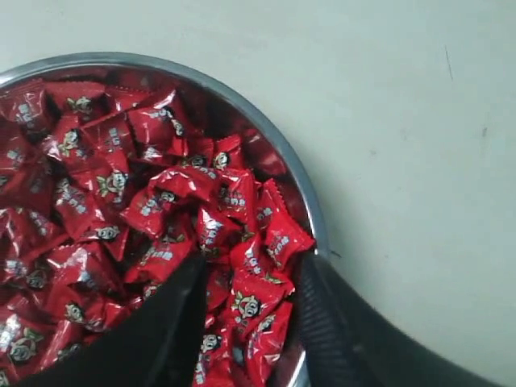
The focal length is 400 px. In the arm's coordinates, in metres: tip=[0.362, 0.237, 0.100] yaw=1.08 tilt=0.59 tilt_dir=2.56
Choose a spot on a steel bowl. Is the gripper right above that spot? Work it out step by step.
Steel bowl: pixel (117, 68)
Where the gripper would land: (240, 275)
Offset right in the picture ≈ -0.072 m
Offset up in the picture ≈ 0.111 m
Picture right, in the arm's axes = (cos(yaw), sin(yaw)) = (cos(1.08), sin(1.08)) = (0.471, 0.882)
Picture up, in the arm's axes = (-sin(yaw), cos(yaw)) = (-0.882, 0.471)
Move = offset right * picture right + offset up * picture up = -0.072 * (0.471, 0.882) + 0.111 * (-0.882, 0.471) = (-0.132, -0.011) m
Target = tip + move = (0.362, 0.237) + (-0.132, -0.011) = (0.230, 0.226) m
Distance to move = sqrt((-0.132)^2 + (-0.011)^2) = 0.132 m
Lined up (within 0.02 m)? 0.132 >= 0.02, so no
